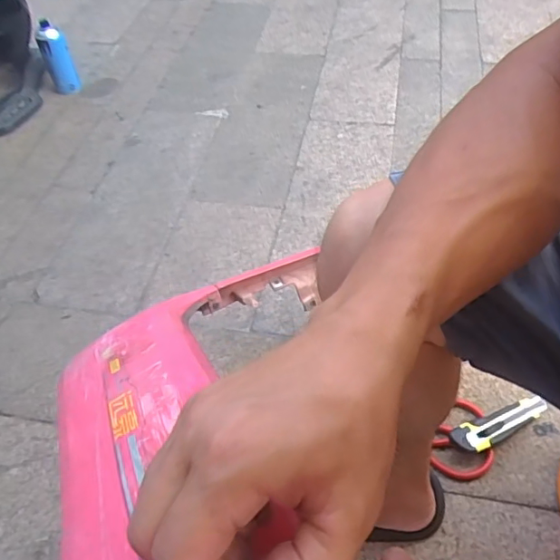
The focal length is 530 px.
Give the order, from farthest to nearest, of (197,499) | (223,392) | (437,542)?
(437,542) > (223,392) > (197,499)

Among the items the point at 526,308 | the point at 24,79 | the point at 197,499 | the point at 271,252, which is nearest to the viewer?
the point at 197,499

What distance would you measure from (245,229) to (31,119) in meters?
0.59

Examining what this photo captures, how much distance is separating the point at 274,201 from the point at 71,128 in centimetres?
50.9

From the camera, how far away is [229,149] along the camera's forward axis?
43.63 inches

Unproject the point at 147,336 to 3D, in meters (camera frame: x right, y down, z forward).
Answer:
(-0.109, 0.046, 0.431)

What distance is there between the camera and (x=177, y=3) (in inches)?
56.53

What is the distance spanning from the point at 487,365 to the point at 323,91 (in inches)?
38.71

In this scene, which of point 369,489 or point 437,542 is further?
point 437,542

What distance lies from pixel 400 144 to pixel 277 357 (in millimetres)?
973

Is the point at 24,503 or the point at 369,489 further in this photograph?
the point at 24,503

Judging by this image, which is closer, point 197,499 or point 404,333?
point 197,499

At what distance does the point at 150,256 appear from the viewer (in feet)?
3.07

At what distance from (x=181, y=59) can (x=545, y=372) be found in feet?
3.89

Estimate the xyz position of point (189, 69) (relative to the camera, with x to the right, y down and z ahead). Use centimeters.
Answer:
(-21.8, -50.9, 127.1)

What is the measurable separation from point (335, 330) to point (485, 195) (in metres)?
0.11

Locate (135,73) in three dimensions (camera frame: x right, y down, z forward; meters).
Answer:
(-0.349, -0.498, 1.270)

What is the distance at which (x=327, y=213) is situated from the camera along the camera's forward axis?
38.64 inches

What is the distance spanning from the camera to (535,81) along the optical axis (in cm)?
27.7

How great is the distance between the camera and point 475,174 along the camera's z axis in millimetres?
259

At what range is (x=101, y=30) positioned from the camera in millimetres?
1339

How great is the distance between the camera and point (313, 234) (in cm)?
95.4

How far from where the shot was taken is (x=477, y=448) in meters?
0.67
